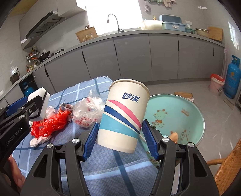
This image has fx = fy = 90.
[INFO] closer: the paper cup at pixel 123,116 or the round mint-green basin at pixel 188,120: The paper cup
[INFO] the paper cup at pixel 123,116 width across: 5.0 cm
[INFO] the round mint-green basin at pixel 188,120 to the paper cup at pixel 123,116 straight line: 30.0 cm
